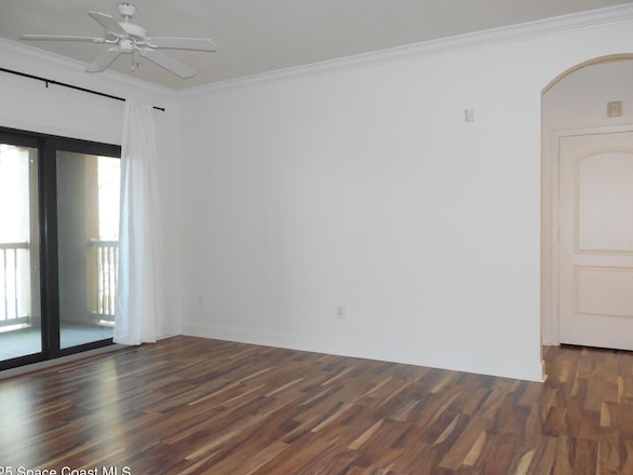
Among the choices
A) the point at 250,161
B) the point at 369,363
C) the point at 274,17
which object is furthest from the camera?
the point at 250,161

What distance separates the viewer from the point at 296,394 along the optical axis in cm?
368

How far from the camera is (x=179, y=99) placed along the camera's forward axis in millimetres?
5788

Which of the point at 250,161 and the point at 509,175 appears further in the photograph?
the point at 250,161

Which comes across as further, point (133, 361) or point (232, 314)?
point (232, 314)

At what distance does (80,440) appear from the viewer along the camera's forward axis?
2.90 metres

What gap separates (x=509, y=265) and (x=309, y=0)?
250cm

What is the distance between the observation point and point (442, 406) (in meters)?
3.43

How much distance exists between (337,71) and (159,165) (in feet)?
7.42

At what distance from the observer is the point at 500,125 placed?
4.10 metres

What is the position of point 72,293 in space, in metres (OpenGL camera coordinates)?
(-2.32, -0.53, -4.85)

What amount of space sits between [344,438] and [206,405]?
3.46ft

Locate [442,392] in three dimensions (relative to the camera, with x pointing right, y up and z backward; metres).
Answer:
(0.91, -1.12, -3.70)

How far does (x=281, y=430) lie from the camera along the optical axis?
3046mm

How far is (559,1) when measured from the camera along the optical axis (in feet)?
11.5

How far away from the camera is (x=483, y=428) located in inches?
120

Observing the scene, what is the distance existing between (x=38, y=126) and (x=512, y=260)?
164 inches

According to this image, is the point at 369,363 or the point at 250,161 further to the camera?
the point at 250,161

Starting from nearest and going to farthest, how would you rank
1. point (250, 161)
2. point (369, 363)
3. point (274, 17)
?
point (274, 17) → point (369, 363) → point (250, 161)

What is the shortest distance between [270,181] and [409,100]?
162 cm

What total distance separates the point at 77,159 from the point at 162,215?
110cm

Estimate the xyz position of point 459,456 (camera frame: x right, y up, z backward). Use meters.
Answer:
(0.75, -1.15, -2.69)

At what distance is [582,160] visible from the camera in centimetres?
505
